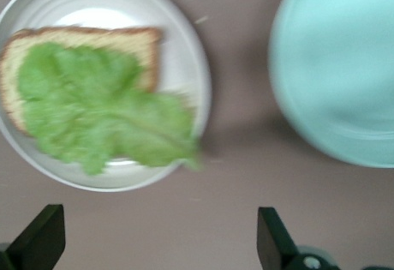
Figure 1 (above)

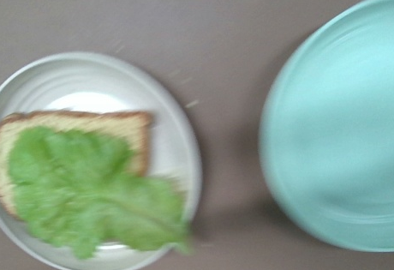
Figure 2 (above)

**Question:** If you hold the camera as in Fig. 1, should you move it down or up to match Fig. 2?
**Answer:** Up.

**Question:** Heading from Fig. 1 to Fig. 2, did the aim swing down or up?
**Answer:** Up.

